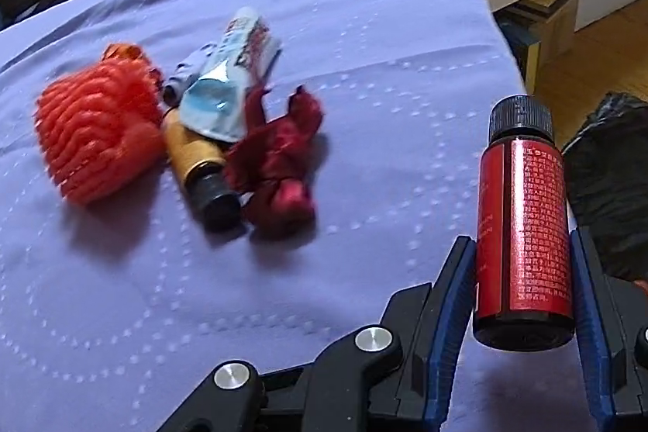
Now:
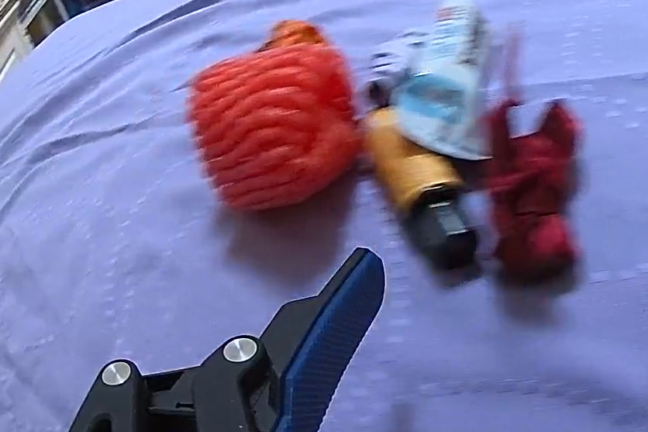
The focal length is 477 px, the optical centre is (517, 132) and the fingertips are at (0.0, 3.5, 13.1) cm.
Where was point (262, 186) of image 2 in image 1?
[85, 178]
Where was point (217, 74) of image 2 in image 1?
[53, 90]
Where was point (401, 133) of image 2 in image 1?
[185, 125]
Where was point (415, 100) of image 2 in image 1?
[196, 98]
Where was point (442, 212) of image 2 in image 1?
[208, 185]
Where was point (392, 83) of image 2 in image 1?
[183, 87]
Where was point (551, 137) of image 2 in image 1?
[294, 118]
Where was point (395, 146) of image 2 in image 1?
[181, 137]
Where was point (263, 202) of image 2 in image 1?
[89, 193]
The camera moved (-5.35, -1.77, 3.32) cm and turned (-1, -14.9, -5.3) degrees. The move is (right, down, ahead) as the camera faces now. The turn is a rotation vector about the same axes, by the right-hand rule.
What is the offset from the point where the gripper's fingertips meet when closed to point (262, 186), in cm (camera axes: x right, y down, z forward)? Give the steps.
Match in image 1: (85, 178)
Lens distortion: too large to triangulate
Depth by eye ≈ 14.5 cm
Right of the camera ≈ -8.7 cm
Down from the camera ≈ 1.9 cm
Offset = (right, down, depth) - fingertips = (-8.7, 1.9, 14.5) - (0.0, 3.5, 13.1) = (-8.7, -1.6, 1.4) cm
If I closed now, would that point be between the fingertips? no
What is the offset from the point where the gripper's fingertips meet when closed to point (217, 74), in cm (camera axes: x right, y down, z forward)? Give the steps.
Match in image 1: (53, 90)
Lens distortion: too large to triangulate
Depth by eye ≈ 15.2 cm
Right of the camera ≈ -11.2 cm
Down from the camera ≈ -2.1 cm
Offset = (right, down, depth) - fingertips = (-11.2, -2.1, 15.2) - (0.0, 3.5, 13.1) = (-11.2, -5.6, 2.1) cm
If I closed now, would that point be between the fingertips? no
